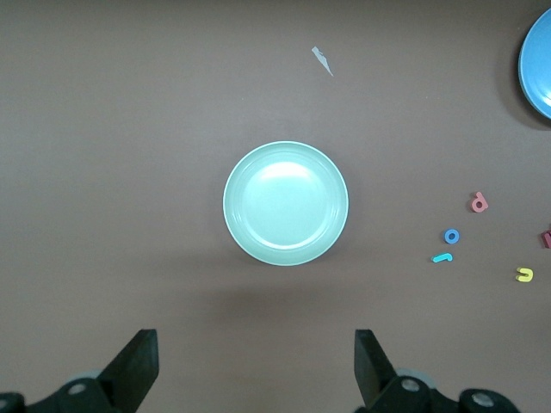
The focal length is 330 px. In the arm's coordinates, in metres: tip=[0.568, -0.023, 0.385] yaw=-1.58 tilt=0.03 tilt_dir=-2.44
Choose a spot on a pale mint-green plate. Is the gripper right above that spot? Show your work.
Pale mint-green plate: at (286, 195)
Where the gripper would land: (268, 222)
Offset right in the picture ≈ 0.031 m
Offset up in the picture ≈ 0.043 m
Picture right, in the arm's axes = (cos(yaw), sin(yaw)) = (cos(-1.58), sin(-1.58)) = (-0.009, -1.000)
Picture up, in the arm's axes = (-sin(yaw), cos(yaw)) = (1.000, -0.009)
Move = offset right × picture right + offset up × picture up = 0.031 × (-0.009, -1.000) + 0.043 × (1.000, -0.009) = (0.043, -0.031) m
New position = tip + move = (0.568, -0.023) + (0.043, -0.031) = (0.611, -0.054) m
Distance to move = √(0.043² + (-0.031)²) = 0.053 m
Lined up (within 0.02 m)? 0.053 ≥ 0.02, so no
